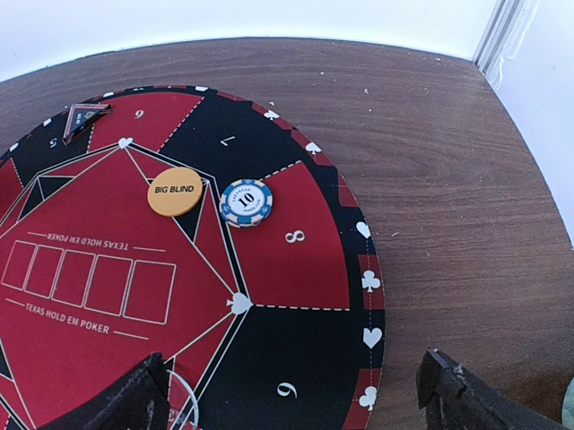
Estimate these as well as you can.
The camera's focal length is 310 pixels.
Question: Relative to the claw's center line in the wrist camera, how far up or down is the chip located at (x=246, y=203) (millimeters)?
Answer: up by 1 mm

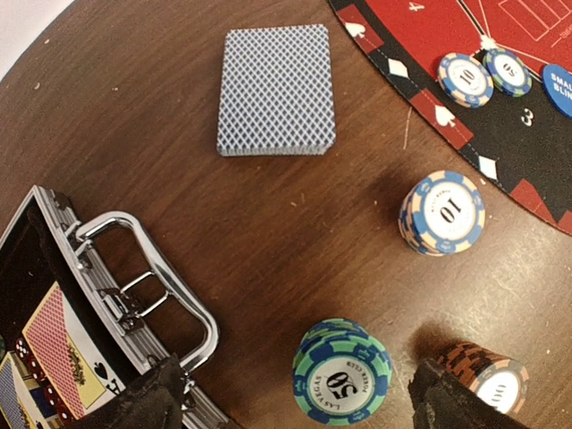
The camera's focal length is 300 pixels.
Question: Relative to the claw's center line in the wrist camera, how far up or down is the chip located at (x=466, y=80) (millimeters)?
Answer: up by 105 mm

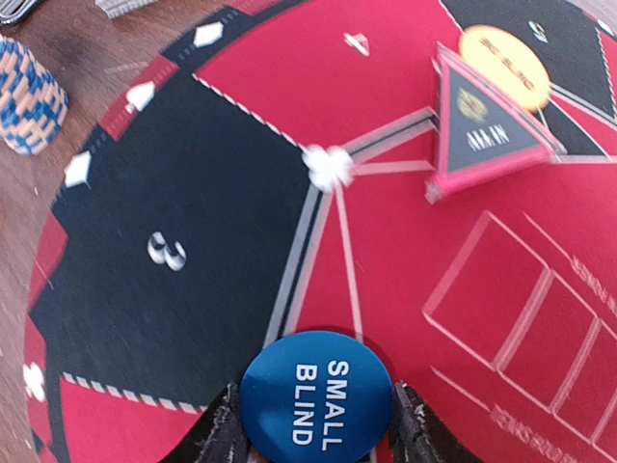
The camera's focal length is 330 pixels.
Question: Relative to the claw's center line in the wrist camera, how far up or down is the blue disc (millimeters)?
Answer: up by 4 mm

